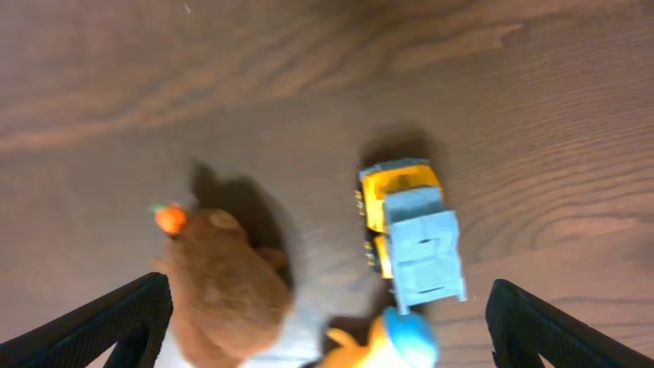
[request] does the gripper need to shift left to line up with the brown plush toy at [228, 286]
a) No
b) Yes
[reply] b) Yes
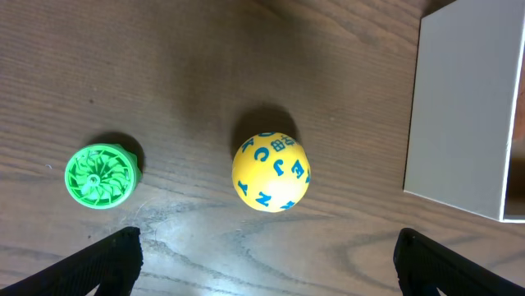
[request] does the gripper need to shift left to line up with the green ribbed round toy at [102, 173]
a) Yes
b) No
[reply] a) Yes
